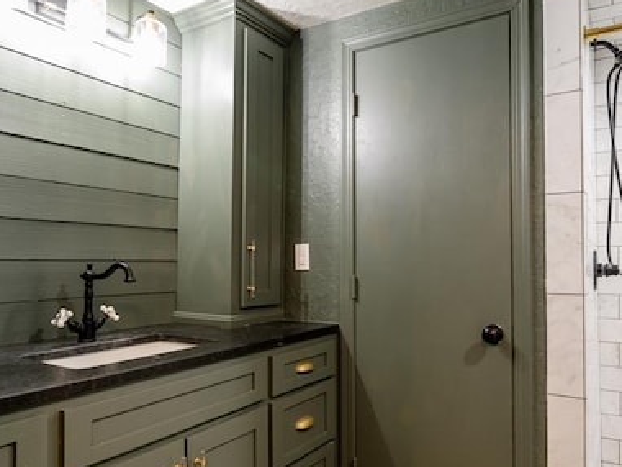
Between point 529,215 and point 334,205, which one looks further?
point 334,205

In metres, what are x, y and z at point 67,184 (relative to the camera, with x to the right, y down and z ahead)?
(-0.92, -0.18, 1.94)

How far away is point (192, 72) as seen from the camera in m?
2.33

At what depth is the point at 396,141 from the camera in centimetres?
206

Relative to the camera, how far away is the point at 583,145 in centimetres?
163

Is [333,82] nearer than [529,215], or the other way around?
[529,215]

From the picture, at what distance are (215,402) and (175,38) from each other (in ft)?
5.63

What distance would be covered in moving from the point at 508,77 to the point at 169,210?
1589 millimetres

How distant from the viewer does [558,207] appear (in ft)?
5.42

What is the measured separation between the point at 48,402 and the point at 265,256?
1.21 metres

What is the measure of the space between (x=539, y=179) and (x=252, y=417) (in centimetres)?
138

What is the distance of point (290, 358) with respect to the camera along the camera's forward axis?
188 centimetres

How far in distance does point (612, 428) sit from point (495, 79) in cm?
186

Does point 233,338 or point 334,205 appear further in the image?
point 334,205

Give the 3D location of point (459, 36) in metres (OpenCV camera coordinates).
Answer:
(0.62, -0.81, 1.94)

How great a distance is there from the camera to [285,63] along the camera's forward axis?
245cm

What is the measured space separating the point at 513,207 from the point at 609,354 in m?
1.18

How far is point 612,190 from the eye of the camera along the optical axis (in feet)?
7.59

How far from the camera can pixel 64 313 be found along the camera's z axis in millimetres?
1799

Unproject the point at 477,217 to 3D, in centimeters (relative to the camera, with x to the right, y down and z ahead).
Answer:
(67, -6, 184)

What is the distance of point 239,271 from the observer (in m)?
2.15
